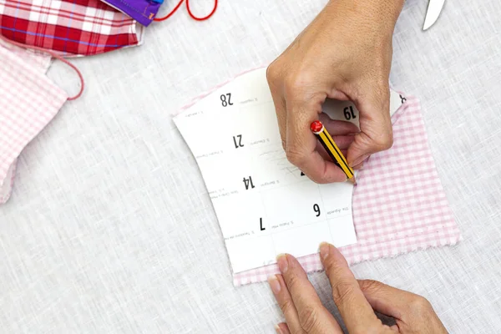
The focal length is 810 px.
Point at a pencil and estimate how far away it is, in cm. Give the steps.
Pixel: (332, 149)
Edge pixels: (313, 122), (355, 183)
Apparent size = √((355 - 313)² + (183 - 122)²) = 74 px
Actual size ≈ 4.7 cm
Distance = focal length · actual size / apparent size = 810 · 4.7 / 74 = 51.4 cm
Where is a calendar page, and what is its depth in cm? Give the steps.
Pixel: (264, 175)
Edge pixels: (212, 92), (311, 252)
Apparent size = √((311 - 212)² + (252 - 92)²) = 188 px
Actual size ≈ 13.0 cm
Distance = focal length · actual size / apparent size = 810 · 13.0 / 188 = 56.0 cm
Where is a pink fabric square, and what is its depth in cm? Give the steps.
Pixel: (392, 201)
Edge pixels: (240, 285), (432, 156)
Apparent size = √((432 - 240)² + (285 - 156)²) = 231 px
Actual size ≈ 15.8 cm
Distance = focal length · actual size / apparent size = 810 · 15.8 / 231 = 55.4 cm
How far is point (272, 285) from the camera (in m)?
0.548
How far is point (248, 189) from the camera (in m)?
0.556
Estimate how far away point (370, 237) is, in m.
0.551
